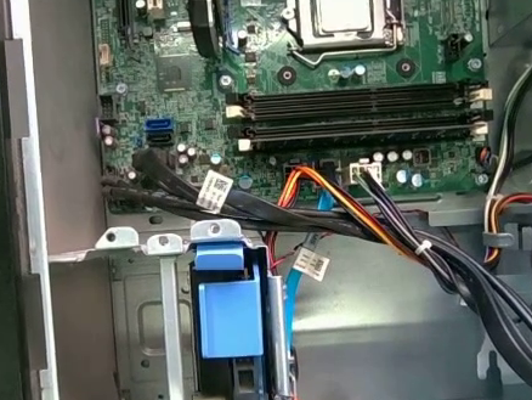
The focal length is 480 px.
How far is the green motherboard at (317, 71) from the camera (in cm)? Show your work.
True size ≈ 24.5 cm
Opposite edges: (98, 71), (484, 71)
Size in the image = 484 - 98 = 386 px
Distance = focal length * true size / size in the image = 480 * 24.5 / 386 = 30.5 cm
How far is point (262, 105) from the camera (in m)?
0.296
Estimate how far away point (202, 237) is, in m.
0.166
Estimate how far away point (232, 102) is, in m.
0.295
